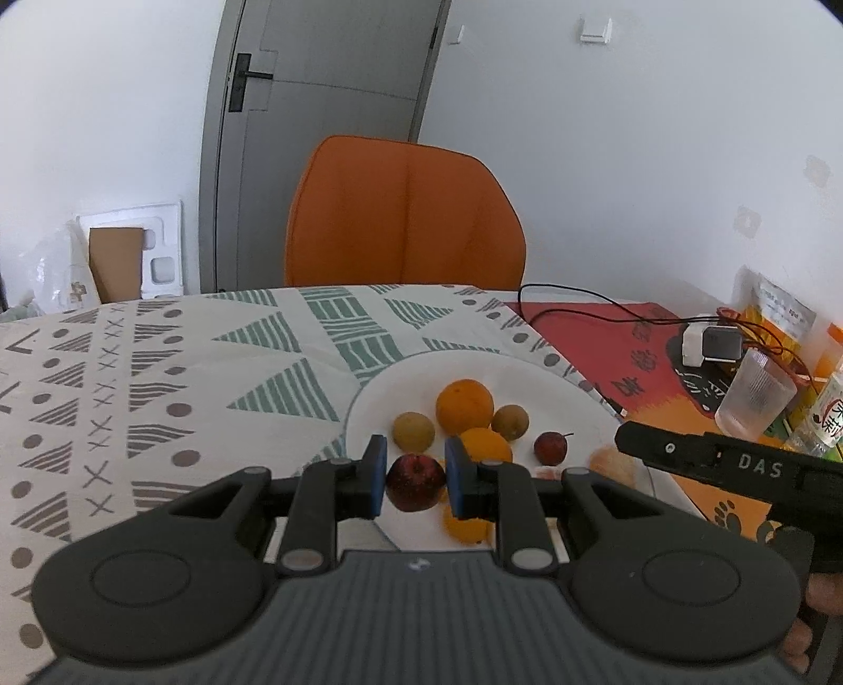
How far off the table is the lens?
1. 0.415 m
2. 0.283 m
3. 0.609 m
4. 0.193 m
4
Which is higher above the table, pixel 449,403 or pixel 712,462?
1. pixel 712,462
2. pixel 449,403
1
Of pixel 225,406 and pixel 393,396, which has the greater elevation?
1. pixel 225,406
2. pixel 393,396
2
